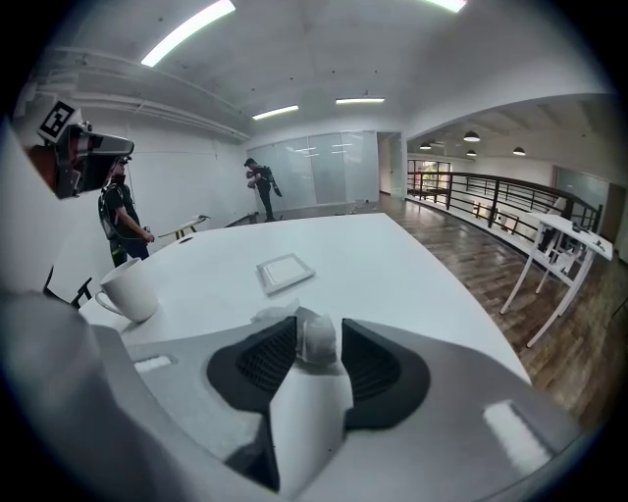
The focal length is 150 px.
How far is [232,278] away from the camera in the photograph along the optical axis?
0.23 m

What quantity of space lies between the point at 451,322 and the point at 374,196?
497.3 cm

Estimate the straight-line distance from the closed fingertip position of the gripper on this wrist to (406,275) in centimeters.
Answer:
15.8

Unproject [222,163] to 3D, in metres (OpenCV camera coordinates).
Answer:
(-2.595, -2.365, 3.257)

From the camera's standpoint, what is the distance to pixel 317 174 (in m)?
4.25

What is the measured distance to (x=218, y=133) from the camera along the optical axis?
2935 millimetres

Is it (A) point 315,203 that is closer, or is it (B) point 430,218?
(B) point 430,218

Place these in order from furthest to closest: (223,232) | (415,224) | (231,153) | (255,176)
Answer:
(231,153) → (255,176) → (415,224) → (223,232)

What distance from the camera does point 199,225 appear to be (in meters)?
2.72

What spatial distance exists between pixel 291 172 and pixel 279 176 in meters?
0.44

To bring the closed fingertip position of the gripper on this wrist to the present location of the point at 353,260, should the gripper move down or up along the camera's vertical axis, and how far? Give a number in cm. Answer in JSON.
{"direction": "up", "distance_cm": 3.8}

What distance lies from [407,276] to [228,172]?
15.878 feet

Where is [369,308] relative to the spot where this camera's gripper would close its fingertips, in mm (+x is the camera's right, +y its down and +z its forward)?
(62, 10, 48)

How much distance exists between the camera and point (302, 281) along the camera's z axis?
0.686 feet

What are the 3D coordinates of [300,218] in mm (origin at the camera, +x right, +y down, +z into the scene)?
(-450, -814, 3589)

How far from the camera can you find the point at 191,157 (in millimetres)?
2306

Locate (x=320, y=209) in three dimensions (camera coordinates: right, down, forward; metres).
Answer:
(0.035, -1.220, 4.237)

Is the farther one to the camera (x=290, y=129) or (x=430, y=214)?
(x=290, y=129)

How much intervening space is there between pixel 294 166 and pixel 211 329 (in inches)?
192.62

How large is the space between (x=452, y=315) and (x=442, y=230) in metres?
2.64

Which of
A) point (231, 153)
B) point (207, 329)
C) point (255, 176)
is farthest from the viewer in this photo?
point (231, 153)

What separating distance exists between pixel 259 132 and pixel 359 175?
337.9cm

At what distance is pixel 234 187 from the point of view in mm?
3819

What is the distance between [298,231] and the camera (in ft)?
1.30

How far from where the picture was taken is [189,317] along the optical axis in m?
0.15

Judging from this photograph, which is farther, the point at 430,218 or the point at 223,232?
the point at 430,218

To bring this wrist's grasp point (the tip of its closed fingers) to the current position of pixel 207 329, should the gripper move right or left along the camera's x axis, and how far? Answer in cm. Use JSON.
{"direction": "left", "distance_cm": 12.2}
